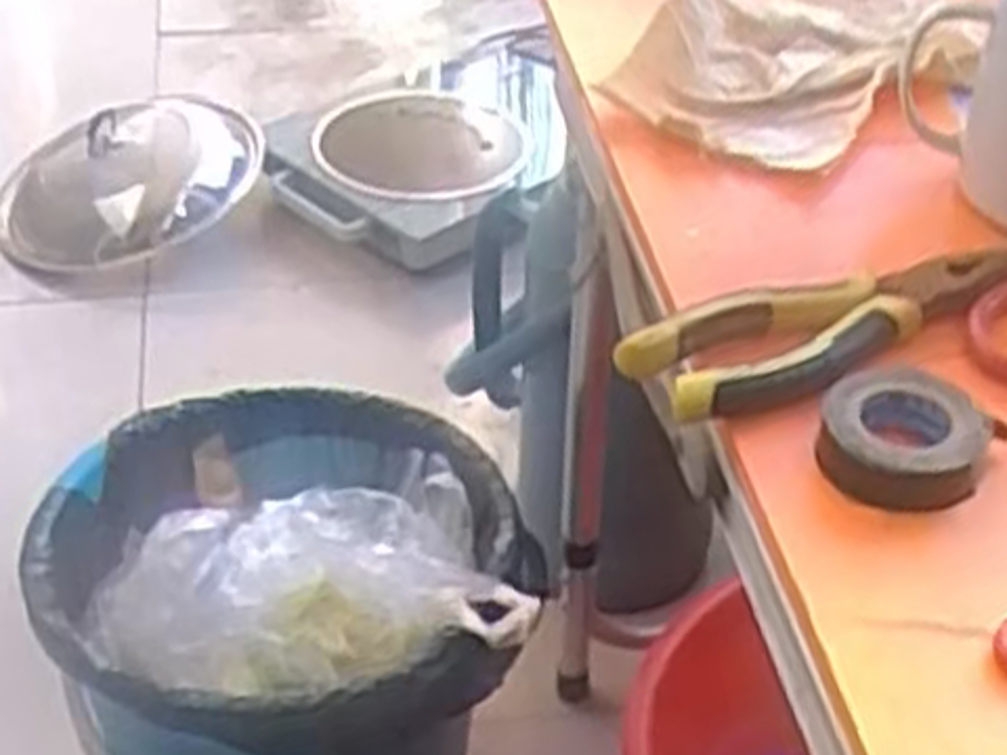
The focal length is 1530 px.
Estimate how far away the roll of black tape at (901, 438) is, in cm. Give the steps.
Opposite edges: (815, 436), (1006, 436)
Actual span ≈ 6.4 cm
Span in the image = 1006 − 815 = 191 px
Distance = focal length × actual span / span in the image = 1530 × 6.4 / 191 = 51.3 cm
